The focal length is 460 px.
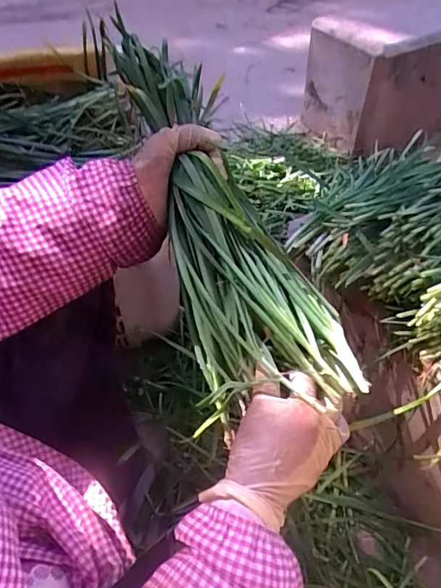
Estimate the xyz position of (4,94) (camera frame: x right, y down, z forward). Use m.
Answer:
(-0.357, -0.329, 0.769)

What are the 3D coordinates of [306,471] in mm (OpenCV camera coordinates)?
(61, 127, 323)

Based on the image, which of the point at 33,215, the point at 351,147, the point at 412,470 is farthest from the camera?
the point at 351,147

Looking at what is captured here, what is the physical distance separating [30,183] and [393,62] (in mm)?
1154

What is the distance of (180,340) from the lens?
2.613 feet

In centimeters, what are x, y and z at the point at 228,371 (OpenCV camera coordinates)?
(0.7, 6.6, 38.4)

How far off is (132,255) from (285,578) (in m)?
0.274

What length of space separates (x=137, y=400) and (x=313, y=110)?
3.395 ft

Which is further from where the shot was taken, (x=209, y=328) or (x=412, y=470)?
(x=412, y=470)

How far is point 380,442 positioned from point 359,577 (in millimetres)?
179

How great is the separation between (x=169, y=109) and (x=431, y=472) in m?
0.558

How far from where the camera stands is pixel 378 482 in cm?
67.2

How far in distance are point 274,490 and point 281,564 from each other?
4.3 centimetres

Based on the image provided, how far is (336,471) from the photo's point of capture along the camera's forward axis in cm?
67.0

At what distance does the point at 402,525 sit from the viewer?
62.2 centimetres

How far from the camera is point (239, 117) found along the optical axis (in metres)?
1.359

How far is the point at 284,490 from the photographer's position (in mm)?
307

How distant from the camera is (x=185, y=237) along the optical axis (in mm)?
383

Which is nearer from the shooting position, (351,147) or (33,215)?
(33,215)

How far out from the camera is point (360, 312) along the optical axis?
0.559 metres

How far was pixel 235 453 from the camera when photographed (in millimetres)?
315

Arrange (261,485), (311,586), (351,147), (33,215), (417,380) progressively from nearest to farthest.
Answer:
(261,485) → (33,215) → (417,380) → (311,586) → (351,147)

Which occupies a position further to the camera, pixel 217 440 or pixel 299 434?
pixel 217 440
